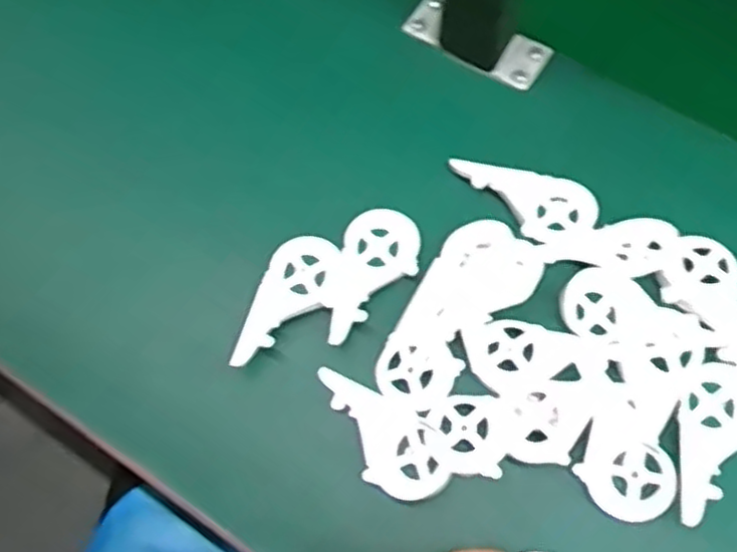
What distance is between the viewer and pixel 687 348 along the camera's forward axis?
0.412 metres

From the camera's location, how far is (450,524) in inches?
15.83

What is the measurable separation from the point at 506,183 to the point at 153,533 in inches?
15.38

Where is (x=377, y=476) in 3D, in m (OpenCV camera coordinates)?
(0.005, 0.112, 0.406)

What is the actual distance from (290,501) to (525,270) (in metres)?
0.191

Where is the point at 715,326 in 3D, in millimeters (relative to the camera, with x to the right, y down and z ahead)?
(206, 30, 430)

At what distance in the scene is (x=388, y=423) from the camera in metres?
0.416

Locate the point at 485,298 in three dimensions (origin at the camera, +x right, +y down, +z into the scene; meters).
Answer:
(0.070, 0.014, 0.434)

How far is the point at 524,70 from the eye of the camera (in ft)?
1.675

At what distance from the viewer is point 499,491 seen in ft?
1.332

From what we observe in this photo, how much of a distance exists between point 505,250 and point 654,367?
10.8cm

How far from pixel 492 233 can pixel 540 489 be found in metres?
0.153

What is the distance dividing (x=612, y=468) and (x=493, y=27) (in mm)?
289

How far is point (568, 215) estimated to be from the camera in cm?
46.7

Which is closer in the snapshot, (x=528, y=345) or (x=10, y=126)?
(x=528, y=345)

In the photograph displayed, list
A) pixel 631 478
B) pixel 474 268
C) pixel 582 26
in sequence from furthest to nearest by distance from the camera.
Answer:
pixel 582 26, pixel 474 268, pixel 631 478

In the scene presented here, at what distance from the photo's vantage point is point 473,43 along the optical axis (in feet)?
1.616

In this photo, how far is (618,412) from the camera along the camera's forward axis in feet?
1.357

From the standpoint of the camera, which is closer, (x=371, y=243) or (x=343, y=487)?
(x=343, y=487)

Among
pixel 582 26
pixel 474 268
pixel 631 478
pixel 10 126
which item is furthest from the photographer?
pixel 10 126

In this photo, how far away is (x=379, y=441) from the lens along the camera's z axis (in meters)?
0.413

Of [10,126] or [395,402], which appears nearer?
[395,402]

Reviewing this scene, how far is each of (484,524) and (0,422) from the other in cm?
100.6
